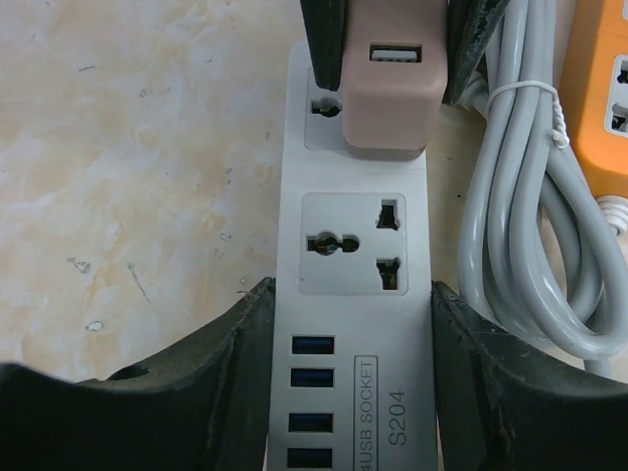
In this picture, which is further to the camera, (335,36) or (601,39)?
(601,39)

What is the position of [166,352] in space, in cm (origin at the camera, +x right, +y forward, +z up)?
(-3.0, 9.1, -2.4)

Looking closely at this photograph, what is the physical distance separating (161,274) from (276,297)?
0.06 metres

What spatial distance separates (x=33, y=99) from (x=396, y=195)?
0.17 m

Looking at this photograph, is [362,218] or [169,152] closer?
[362,218]

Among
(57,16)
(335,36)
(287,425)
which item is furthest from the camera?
(57,16)

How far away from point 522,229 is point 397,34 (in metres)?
0.06

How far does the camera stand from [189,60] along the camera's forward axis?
200mm

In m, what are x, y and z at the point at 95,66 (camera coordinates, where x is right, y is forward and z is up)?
(-0.098, 0.203, 0.076)

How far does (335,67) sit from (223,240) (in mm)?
89

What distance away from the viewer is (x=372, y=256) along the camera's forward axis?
0.439ft

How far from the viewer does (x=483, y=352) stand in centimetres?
8.6

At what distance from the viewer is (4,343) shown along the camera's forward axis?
0.17 m

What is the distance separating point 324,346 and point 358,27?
8.7cm

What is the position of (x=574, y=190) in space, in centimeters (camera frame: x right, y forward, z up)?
(8.2, 12.9, 1.4)

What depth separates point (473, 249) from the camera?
126 millimetres

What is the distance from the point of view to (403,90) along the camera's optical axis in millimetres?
103

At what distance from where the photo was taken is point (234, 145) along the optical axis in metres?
0.19

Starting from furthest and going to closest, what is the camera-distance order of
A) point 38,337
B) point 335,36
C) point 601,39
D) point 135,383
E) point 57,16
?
point 57,16 → point 38,337 → point 601,39 → point 335,36 → point 135,383

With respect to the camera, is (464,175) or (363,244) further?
(464,175)

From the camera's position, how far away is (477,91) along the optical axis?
0.16 metres

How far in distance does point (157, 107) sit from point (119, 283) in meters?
0.08

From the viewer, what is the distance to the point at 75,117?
19.7 cm
